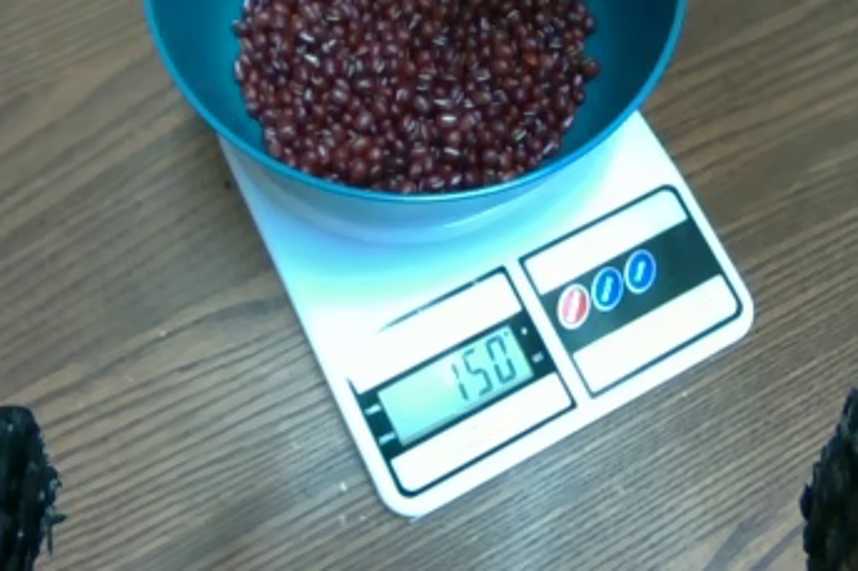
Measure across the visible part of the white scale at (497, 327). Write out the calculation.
Actual size ≈ 15.2 cm
Opposite edges: (309, 337), (675, 168)
Size in pixels = √((675 - 309)² + (337 - 168)²) = 403 px
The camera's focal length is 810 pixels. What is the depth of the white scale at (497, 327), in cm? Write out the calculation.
Depth = focal length × actual size / size in pixels = 810 × 15.2 / 403 = 30.6 cm
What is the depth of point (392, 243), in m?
0.294
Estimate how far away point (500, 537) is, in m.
0.281
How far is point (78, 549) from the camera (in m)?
0.273
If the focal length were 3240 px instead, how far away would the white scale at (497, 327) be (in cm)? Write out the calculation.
Depth = focal length × actual size / size in pixels = 3240 × 15.2 / 403 = 122.2 cm
